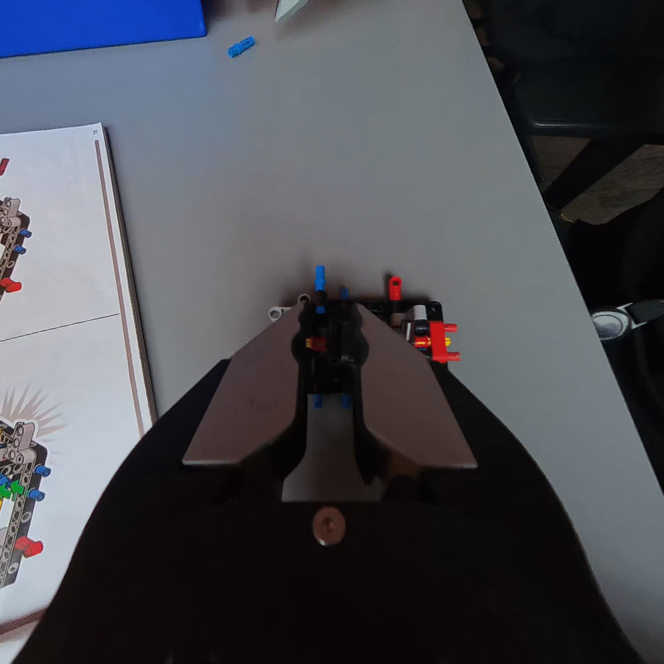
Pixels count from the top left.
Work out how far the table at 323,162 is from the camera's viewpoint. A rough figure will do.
0.20 meters or so.
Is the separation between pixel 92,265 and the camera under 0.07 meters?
no
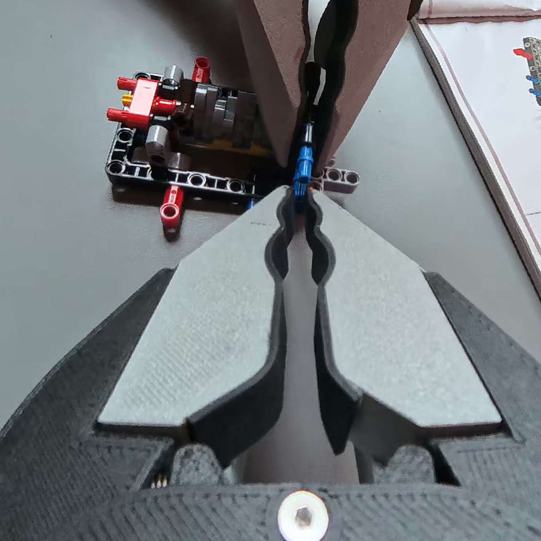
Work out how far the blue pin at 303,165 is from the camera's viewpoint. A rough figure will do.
0.15 meters or so.
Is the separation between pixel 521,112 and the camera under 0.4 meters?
yes
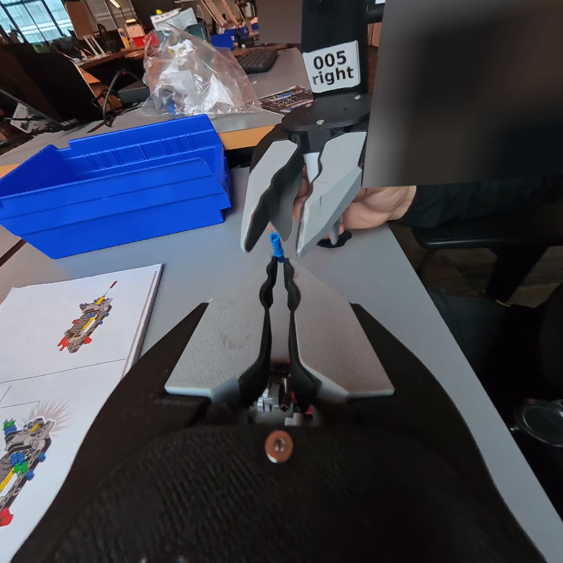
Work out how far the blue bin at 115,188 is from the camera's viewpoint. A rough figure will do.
0.29 meters or so.
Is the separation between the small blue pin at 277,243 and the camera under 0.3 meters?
yes
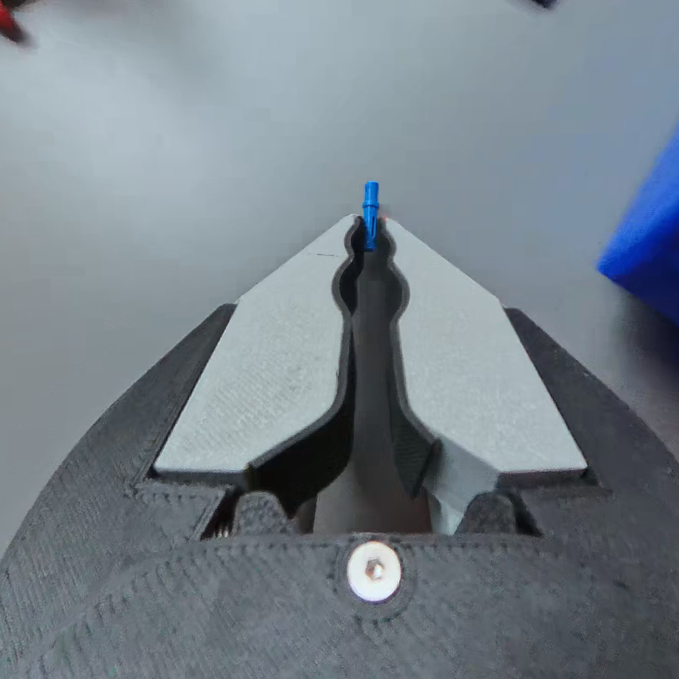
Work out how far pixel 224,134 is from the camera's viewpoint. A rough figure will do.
0.16 meters or so.
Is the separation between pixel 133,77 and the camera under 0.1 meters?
no
